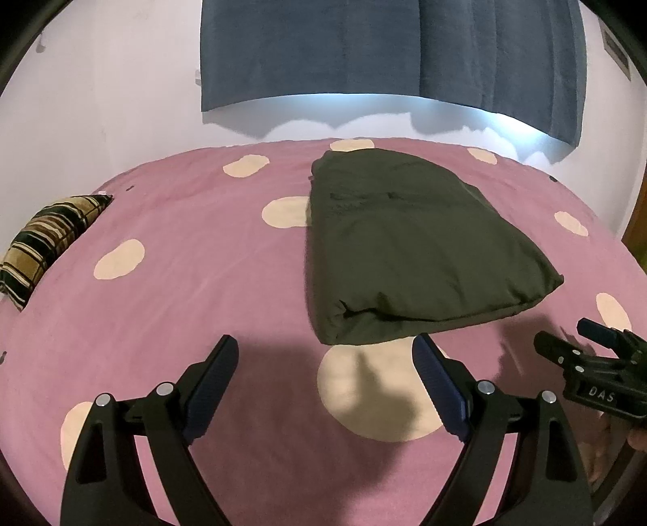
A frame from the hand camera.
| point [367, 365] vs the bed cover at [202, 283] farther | the bed cover at [202, 283] |
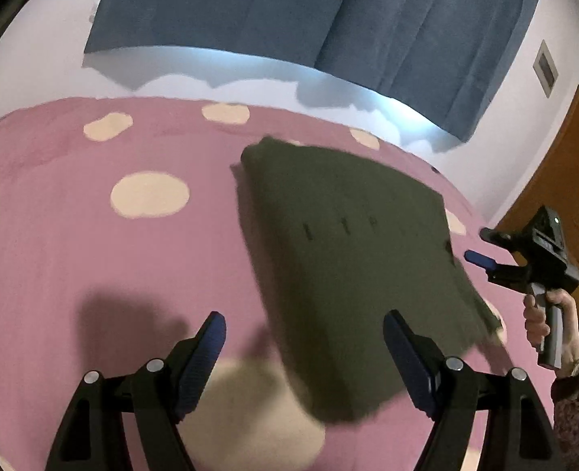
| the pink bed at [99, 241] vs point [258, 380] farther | the pink bed at [99, 241] |
